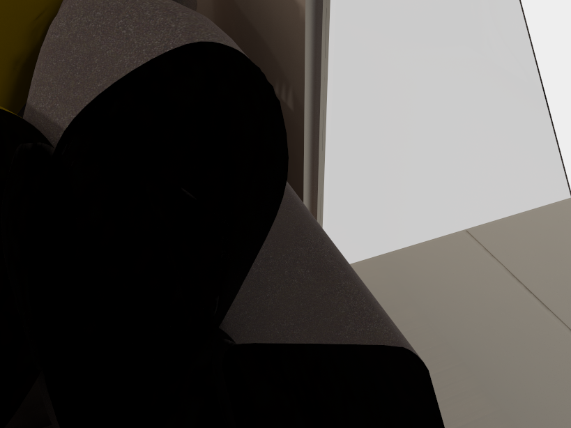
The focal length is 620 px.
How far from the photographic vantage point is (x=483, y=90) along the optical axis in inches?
38.4

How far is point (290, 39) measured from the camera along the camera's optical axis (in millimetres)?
1570

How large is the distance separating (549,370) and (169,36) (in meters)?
0.79

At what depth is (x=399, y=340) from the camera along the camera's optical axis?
873 mm

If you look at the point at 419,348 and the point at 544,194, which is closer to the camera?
the point at 544,194

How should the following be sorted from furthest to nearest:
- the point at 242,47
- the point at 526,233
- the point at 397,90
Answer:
the point at 242,47 → the point at 397,90 → the point at 526,233

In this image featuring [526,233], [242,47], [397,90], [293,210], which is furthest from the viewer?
[242,47]

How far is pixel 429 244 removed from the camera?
1.25m

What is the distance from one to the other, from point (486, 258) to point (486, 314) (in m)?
0.11

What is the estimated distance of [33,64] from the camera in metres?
1.68

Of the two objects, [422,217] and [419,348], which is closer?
[422,217]

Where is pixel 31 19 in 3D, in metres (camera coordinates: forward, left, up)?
(1.57, 0.63, 0.49)

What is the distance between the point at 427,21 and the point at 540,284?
0.49m

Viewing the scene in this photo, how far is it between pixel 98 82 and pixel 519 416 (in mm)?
904

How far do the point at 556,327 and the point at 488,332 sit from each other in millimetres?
190

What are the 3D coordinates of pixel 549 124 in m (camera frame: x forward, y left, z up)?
(0.86, -0.37, 0.13)

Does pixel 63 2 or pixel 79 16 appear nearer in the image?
pixel 79 16

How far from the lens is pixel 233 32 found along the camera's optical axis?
201cm

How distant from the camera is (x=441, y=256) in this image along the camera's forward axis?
121 centimetres

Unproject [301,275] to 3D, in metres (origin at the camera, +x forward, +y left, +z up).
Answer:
(0.98, -0.03, -0.10)

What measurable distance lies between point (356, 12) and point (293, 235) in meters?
0.54

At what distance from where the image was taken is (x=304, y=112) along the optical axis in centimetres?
160

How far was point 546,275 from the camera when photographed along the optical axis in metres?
0.94
